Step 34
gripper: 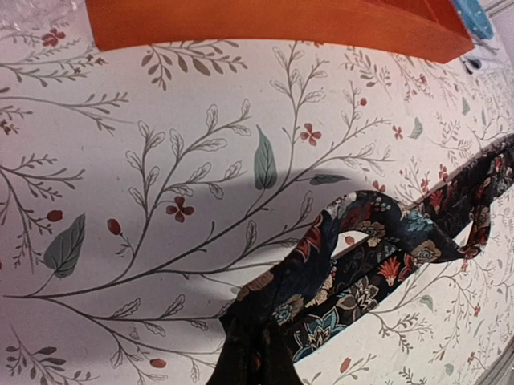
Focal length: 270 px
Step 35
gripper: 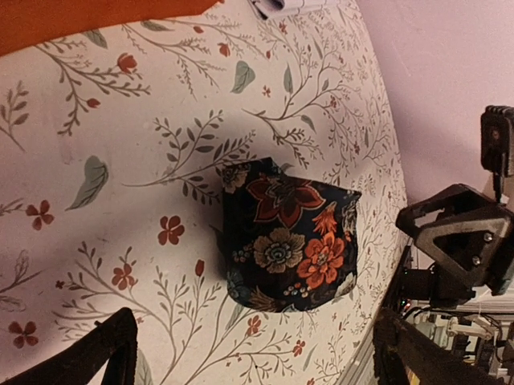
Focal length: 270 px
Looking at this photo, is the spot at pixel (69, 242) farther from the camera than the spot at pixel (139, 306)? nope
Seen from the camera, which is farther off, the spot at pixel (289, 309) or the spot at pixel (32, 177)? spot at pixel (289, 309)
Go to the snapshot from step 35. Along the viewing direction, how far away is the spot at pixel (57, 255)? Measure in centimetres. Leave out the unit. 9.6
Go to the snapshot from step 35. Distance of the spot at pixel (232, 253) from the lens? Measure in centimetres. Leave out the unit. 14.1
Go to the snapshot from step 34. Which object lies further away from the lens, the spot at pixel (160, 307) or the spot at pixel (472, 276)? spot at pixel (472, 276)
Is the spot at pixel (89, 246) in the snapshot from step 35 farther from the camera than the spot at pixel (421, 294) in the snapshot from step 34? nope
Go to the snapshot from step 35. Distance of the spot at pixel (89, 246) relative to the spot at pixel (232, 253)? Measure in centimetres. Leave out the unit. 7.2
